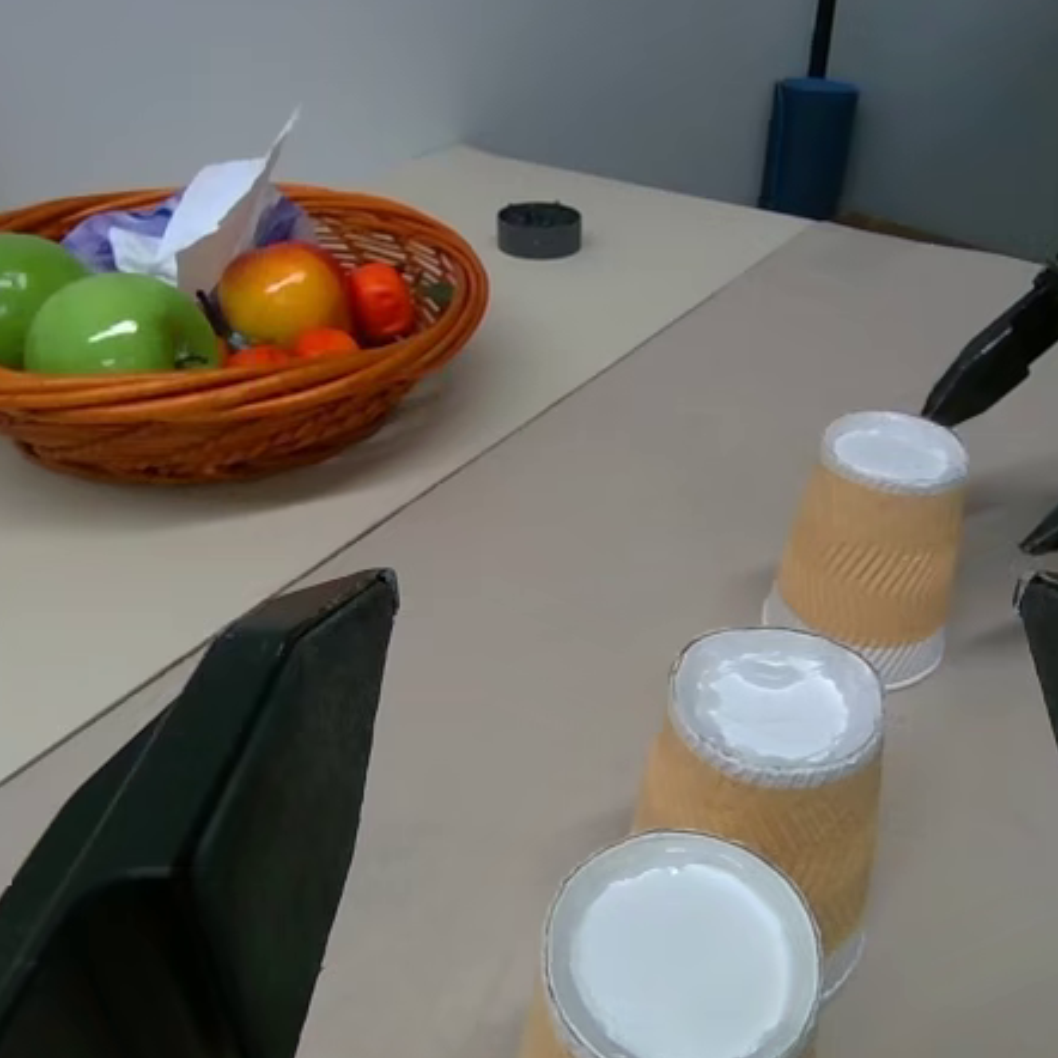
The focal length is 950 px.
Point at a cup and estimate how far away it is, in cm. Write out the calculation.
Pixel: (867, 570)
Edge pixels: (797, 514), (953, 569)
Size in the image = √((953 − 797)² + (569 − 514)²) = 165 px
Physical size ≈ 5.6 cm
Depth = focal length × physical size / size in the image = 950 × 5.6 / 165 = 32.2 cm
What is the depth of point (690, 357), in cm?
56.0
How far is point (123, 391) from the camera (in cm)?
35.0
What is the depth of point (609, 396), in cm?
51.5
